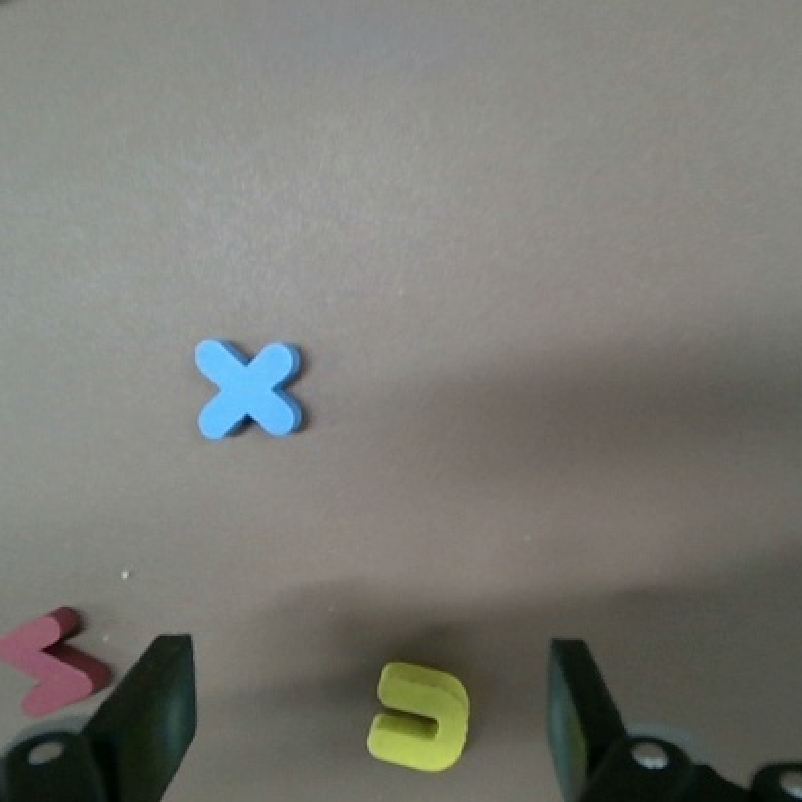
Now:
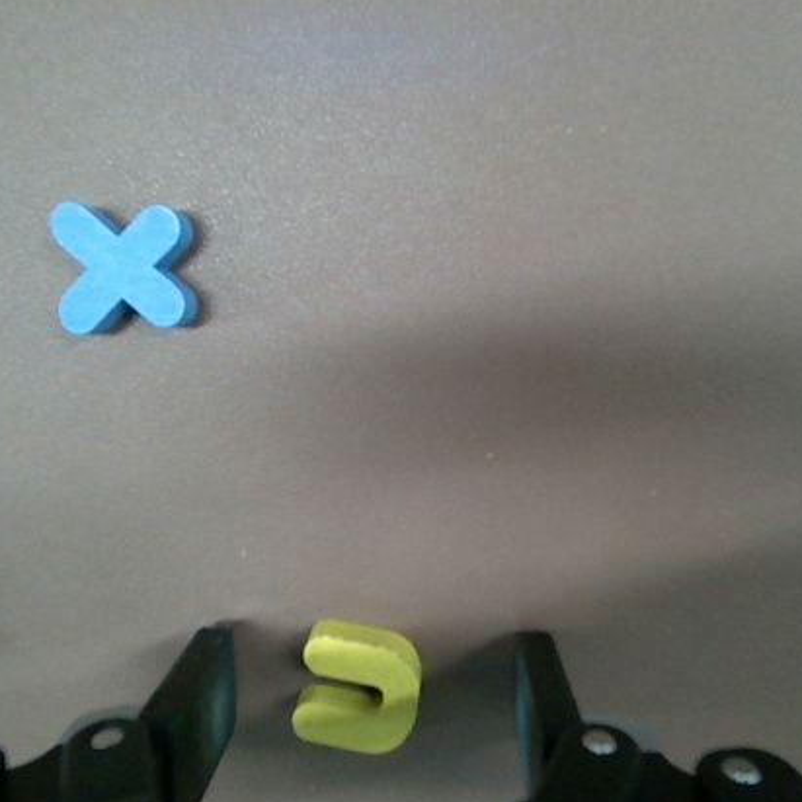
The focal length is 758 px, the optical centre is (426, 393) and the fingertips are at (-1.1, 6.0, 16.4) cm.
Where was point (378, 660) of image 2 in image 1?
[434, 697]
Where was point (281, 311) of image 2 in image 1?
[367, 420]
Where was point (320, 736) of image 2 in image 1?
[389, 756]
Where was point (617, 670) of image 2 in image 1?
[646, 675]
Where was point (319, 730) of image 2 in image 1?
[388, 751]
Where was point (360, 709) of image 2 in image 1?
[420, 735]
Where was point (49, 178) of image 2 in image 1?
[194, 322]
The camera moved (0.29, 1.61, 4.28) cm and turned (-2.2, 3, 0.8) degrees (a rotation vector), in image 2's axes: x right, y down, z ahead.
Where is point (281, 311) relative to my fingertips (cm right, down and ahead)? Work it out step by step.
In image 1: (367, 420)
Lens distortion: small
With the camera's turn undone = (367, 420) rotated by (2.2, -3, -0.8) degrees = (327, 392)
Parallax in y = 392 - 311 = 81 px
Pixels from centre = 392 - 393 = -1 px
Depth = (focal length × move down - pixels from centre × move ahead) / parallax = (758 × 1.61 - (-1) × 4.28) / 81 = (1220.38 - (-4.28)) / 81 = 1224.66 / 81 = 15.1 cm
Right of the camera = (x - centre x) × depth / focal length = (281 - 426) × 15.1 / 758 = -2.9 cm
Down from the camera = (y - centre y) × depth / focal length = (311 - 393) × 15.1 / 758 = -1.6 cm
Offset = (right, down, depth) - fingertips = (-2.9, -1.6, 15.1) - (-1.1, 6.0, 16.4) = (-1.8, -7.6, -1.3) cm
Would closing now pinch that exact spot? no
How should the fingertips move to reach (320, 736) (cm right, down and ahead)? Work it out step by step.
In image 1: (389, 756)
Lens distortion: small
With the camera's turn undone = (389, 756) rotated by (2.2, -3, -0.8) degrees = (355, 723)
Parallax in x = 355 - 320 = 35 px
Pixels from centre = 355 - 426 = -71 px
Depth = (focal length × move right - pixels from centre × move ahead) / parallax = (758 × 0.29 - (-71) × 4.28) / 35 = (219.82 - (-303.88)) / 35 = 523.7 / 35 = 15.0 cm
Right of the camera = (x - centre x) × depth / focal length = (320 - 426) × 15.0 / 758 = -2.1 cm
Down from the camera = (y - centre y) × depth / focal length = (736 - 393) × 15.0 / 758 = 6.8 cm
Offset = (right, down, depth) - fingertips = (-2.1, 6.8, 15.0) - (-1.1, 6.0, 16.4) = (-1.0, 0.8, -1.4) cm
Would closing now pinch that exact spot? yes
